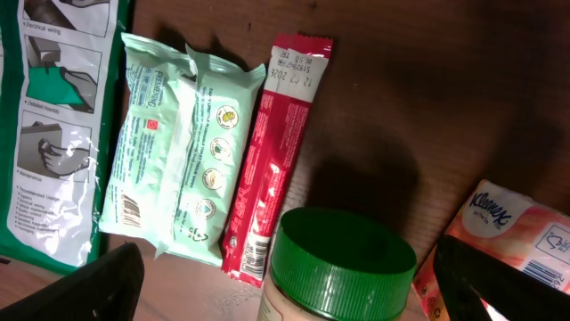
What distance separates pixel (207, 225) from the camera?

173 mm

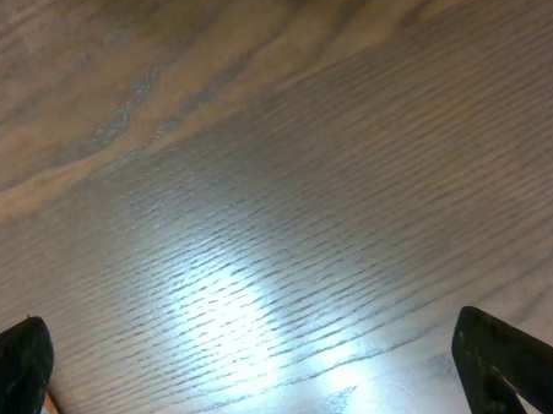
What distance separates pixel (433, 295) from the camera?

234 mm

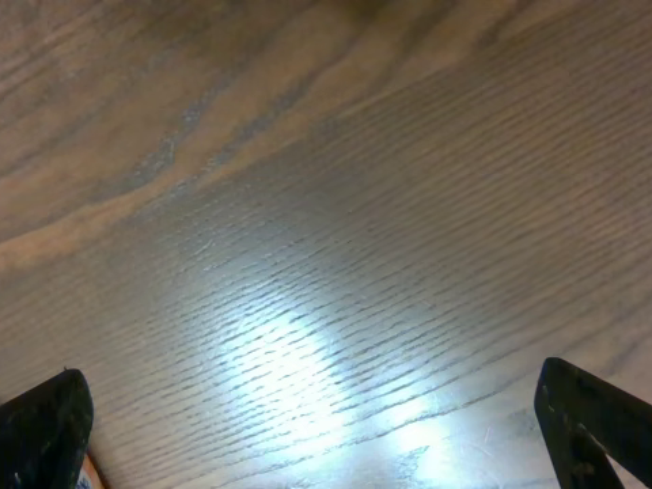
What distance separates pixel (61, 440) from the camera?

83 mm

